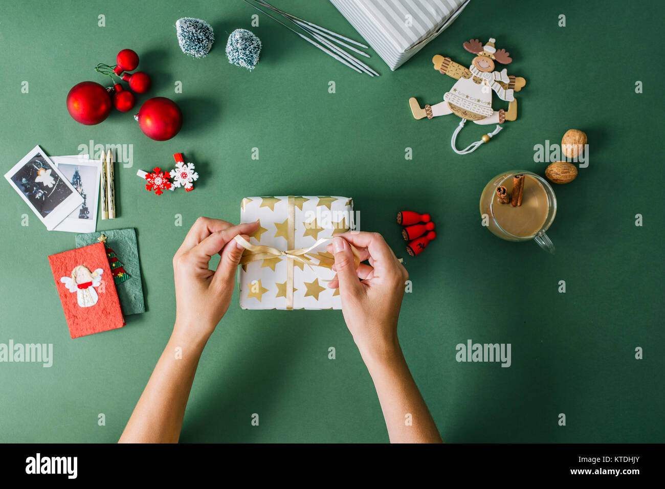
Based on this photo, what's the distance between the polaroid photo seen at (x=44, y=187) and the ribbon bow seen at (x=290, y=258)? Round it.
approx. 13 in
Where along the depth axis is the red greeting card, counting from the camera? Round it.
approx. 23 in
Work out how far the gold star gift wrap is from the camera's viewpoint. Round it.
approx. 21 in
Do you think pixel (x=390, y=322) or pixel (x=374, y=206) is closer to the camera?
pixel (x=390, y=322)
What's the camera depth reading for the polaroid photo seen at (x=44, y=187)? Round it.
approx. 23 in
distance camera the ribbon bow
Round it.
approx. 21 in
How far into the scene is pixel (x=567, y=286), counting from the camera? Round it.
approx. 23 in
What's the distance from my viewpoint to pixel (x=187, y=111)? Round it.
approx. 23 in
